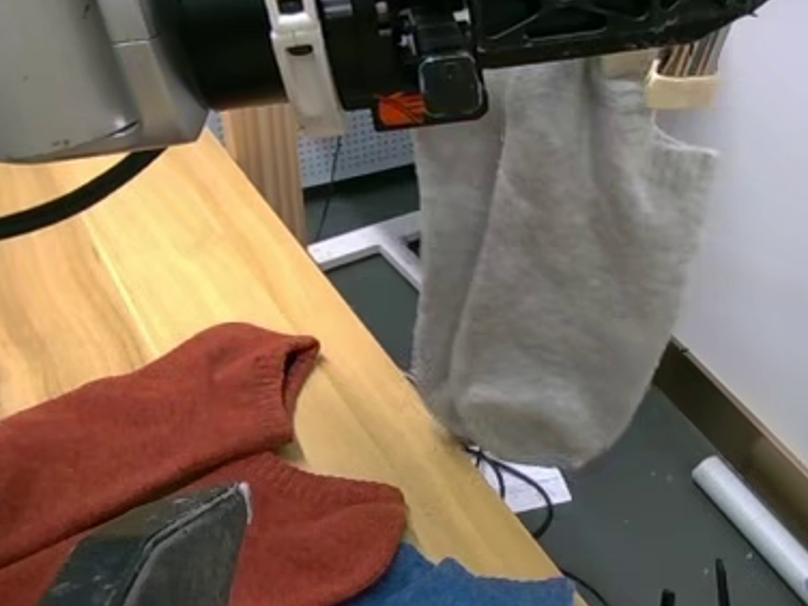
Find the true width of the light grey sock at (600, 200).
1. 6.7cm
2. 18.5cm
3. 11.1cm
1. 6.7cm
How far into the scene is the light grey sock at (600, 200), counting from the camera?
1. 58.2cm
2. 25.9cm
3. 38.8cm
2. 25.9cm
